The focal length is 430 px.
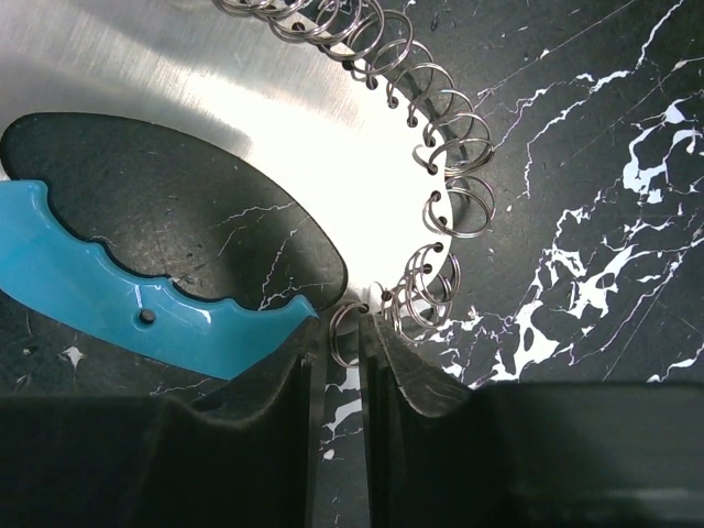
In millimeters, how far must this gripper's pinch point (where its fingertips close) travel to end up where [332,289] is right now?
13

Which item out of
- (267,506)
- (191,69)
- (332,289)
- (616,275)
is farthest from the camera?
(616,275)

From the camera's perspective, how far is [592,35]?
6.48 inches

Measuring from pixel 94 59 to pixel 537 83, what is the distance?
15.2cm

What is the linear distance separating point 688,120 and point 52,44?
0.237 meters

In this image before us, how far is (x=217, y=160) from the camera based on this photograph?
0.469 ft

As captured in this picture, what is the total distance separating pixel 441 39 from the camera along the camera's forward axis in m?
0.152

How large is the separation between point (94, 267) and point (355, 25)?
0.118 m

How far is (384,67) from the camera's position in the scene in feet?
0.489

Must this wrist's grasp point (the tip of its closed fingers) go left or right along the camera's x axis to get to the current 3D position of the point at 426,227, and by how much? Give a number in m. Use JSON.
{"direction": "right", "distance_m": 0.035}

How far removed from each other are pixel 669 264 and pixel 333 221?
15.4 centimetres

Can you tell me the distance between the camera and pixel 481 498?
42mm

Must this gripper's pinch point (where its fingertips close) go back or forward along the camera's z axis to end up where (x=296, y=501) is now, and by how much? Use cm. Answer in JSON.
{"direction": "back", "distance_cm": 6.9}

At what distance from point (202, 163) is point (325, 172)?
41 millimetres

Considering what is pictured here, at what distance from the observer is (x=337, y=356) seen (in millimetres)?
163

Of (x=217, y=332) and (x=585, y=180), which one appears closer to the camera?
(x=217, y=332)

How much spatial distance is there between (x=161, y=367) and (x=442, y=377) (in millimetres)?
106

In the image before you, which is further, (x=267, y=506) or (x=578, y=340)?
(x=578, y=340)

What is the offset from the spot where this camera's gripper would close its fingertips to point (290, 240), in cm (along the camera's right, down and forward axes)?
(-1.4, -2.6, 0.3)

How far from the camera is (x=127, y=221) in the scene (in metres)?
0.140

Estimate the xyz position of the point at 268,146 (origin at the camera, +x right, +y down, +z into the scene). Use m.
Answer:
(-0.028, -0.041, 0.145)

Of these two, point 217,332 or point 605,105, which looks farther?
point 605,105

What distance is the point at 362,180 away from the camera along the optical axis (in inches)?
6.02

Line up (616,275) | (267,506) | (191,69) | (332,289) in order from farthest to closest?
(616,275), (332,289), (191,69), (267,506)

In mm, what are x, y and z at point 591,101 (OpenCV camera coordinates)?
(94, -66, 169)

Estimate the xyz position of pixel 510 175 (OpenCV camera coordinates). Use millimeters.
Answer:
(61, -36, 167)

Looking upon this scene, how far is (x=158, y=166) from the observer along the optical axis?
139 millimetres
